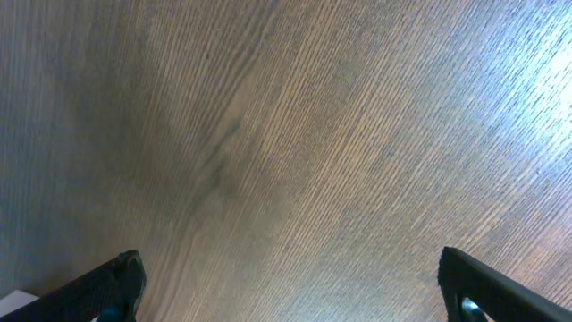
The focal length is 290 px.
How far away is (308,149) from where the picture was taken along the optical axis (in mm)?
206

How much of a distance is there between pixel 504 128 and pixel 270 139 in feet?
0.487

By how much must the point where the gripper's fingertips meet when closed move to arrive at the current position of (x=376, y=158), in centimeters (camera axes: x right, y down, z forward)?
(6.4, -3.6, 10.2)

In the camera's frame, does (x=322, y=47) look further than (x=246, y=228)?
No

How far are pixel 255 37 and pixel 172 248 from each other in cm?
19.2

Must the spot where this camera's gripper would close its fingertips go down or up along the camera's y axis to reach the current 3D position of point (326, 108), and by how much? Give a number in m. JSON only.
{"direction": "up", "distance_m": 0.069}

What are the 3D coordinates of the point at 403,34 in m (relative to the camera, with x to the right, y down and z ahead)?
(0.072, -0.075, 0.173)

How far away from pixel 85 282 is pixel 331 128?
16.0cm

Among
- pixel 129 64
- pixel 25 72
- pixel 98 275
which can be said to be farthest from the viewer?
pixel 25 72

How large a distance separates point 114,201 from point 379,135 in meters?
0.232

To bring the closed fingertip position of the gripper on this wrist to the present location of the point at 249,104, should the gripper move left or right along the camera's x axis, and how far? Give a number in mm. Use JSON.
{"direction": "left", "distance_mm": 24}

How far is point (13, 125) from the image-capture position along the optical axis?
10.28 inches

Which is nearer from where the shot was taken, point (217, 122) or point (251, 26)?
point (251, 26)

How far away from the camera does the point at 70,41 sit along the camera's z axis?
0.736 ft

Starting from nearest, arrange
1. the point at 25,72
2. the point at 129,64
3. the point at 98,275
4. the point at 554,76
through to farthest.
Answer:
the point at 98,275
the point at 554,76
the point at 129,64
the point at 25,72

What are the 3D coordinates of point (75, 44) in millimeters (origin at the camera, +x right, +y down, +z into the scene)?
(-162, -90, 224)

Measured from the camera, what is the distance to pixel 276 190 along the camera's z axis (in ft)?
0.723

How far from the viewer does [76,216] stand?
0.903 feet

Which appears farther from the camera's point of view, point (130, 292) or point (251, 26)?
point (251, 26)

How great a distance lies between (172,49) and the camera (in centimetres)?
20.8

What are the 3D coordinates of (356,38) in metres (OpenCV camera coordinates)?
(0.045, -0.076, 0.179)

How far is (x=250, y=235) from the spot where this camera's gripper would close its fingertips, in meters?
0.147

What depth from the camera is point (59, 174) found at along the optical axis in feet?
0.871

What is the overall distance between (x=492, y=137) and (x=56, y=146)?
341mm

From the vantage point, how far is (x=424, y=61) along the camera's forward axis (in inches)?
6.87

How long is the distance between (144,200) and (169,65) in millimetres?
118

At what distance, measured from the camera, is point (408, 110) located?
0.184 meters
